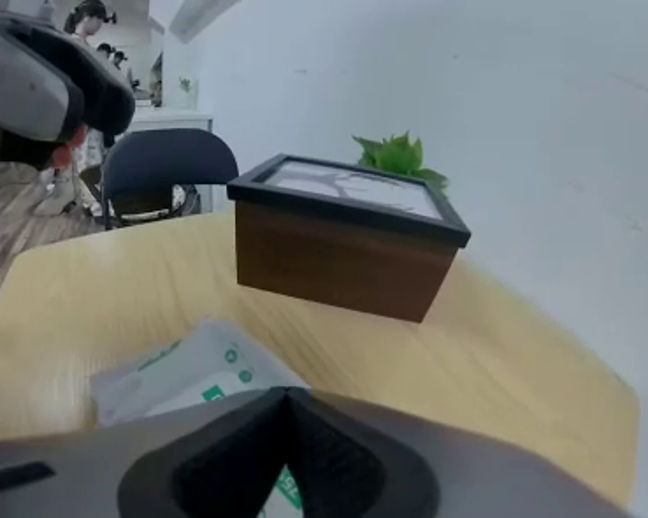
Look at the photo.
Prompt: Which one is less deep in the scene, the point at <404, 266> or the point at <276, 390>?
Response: The point at <276, 390>

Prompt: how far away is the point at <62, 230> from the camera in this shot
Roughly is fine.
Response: 1369 mm

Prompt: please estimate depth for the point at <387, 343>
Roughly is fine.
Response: 245 mm

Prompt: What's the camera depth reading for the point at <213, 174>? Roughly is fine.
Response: 813 mm

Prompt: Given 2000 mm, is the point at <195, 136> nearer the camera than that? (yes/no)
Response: Yes

